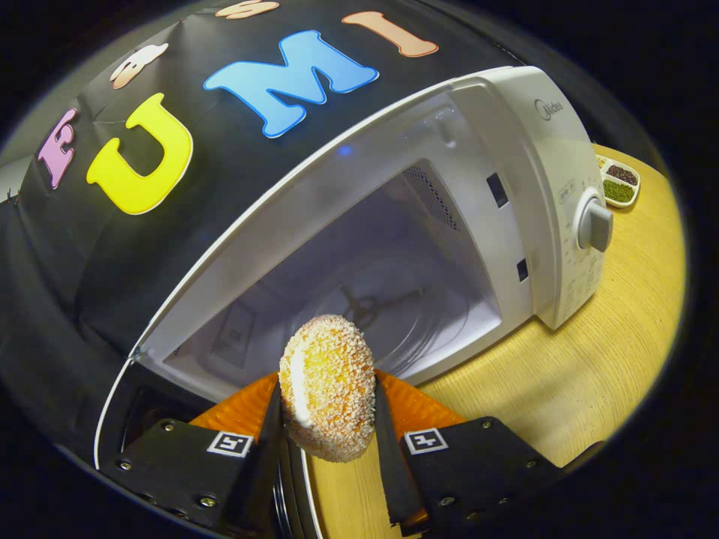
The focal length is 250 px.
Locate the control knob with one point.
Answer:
(594, 224)

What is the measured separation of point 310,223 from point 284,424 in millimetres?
116

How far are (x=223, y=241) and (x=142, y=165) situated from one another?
1.896 ft

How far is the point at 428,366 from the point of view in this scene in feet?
0.663

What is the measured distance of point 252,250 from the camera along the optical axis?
0.362 ft

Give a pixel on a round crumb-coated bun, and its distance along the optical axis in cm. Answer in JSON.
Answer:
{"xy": [328, 385], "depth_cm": 10.1}

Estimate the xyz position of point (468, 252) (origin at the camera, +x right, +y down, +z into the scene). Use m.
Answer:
(0.081, -0.014, 0.165)

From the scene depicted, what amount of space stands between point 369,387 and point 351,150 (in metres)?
0.126

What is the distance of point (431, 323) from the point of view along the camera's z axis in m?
0.232

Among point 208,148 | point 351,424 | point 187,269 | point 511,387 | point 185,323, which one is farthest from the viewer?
point 187,269

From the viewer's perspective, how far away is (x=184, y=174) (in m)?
0.406

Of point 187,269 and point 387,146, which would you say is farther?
point 187,269

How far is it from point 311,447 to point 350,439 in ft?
0.071

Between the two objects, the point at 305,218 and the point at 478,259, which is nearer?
the point at 305,218

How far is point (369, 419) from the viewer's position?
0.095 m

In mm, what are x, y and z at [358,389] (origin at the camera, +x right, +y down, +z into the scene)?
(1, 66, 103)

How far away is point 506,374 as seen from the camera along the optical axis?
0.596 feet

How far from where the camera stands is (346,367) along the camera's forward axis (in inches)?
4.26

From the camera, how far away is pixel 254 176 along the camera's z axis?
1.501 feet
